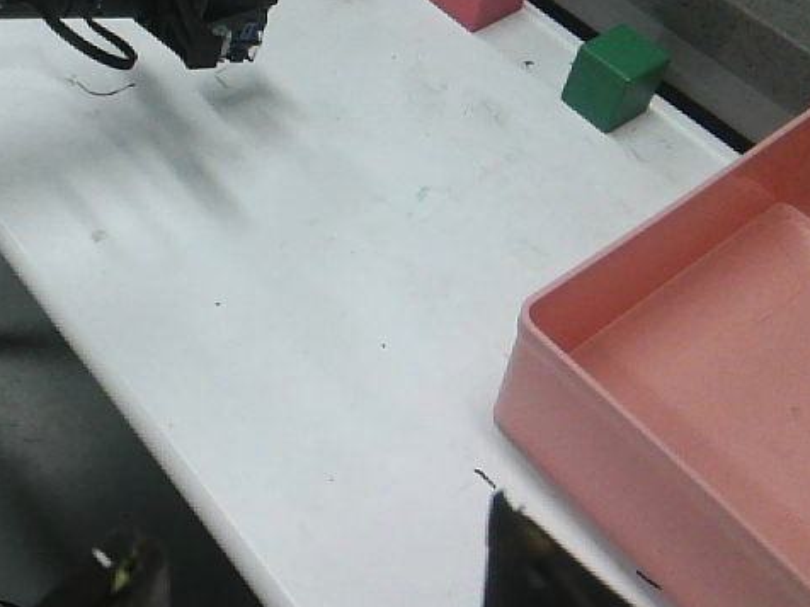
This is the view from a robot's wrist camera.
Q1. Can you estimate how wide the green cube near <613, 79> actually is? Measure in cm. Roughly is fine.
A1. Looks like 7 cm.

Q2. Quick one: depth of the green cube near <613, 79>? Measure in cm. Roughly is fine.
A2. About 59 cm from the camera.

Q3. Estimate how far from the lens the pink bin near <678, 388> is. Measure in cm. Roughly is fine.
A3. It's 50 cm away.

